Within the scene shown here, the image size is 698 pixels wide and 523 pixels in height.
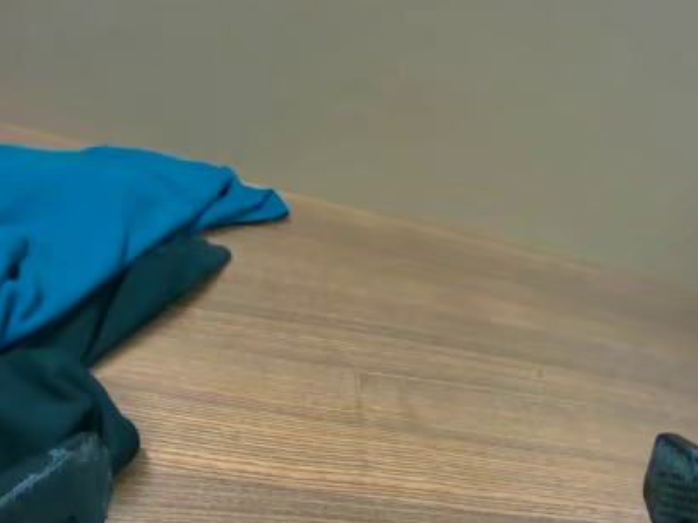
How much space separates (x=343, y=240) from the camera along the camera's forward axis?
55.7 centimetres

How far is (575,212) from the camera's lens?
0.653 meters

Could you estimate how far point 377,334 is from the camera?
17.11 inches

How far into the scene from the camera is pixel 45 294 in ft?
1.077

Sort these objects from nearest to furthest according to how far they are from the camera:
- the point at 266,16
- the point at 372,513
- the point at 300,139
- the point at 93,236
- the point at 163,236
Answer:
1. the point at 372,513
2. the point at 93,236
3. the point at 163,236
4. the point at 266,16
5. the point at 300,139

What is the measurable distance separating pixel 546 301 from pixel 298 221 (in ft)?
0.884

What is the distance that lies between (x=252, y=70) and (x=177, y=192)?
158mm

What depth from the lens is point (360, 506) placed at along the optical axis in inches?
11.63

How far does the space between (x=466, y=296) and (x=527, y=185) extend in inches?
7.35

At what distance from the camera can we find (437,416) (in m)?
0.373

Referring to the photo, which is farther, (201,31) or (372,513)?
(201,31)

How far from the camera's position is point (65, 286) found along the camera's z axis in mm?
338

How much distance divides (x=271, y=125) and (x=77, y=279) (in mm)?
297

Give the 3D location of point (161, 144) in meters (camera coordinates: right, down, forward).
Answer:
(-0.196, -0.123, 0.596)

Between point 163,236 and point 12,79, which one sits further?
point 12,79

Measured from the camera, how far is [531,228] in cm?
66.2

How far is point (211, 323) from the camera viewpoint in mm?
390

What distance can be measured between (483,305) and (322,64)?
0.285 m

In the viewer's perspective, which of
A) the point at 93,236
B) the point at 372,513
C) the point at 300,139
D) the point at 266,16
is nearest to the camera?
the point at 372,513

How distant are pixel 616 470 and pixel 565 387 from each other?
82mm

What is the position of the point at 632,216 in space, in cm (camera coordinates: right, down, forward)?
(34.7, -5.6, 65.8)

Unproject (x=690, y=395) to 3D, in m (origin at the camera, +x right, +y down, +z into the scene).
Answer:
(0.314, 0.124, 0.489)

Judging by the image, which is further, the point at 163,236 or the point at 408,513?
the point at 163,236
